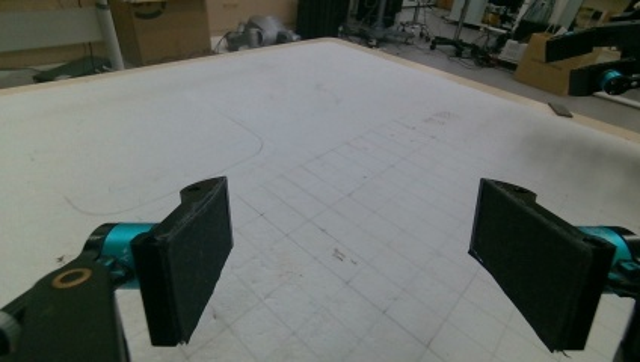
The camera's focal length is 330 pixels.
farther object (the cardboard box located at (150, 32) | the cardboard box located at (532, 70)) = the cardboard box located at (532, 70)
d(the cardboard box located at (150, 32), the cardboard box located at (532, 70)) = 290.4 cm
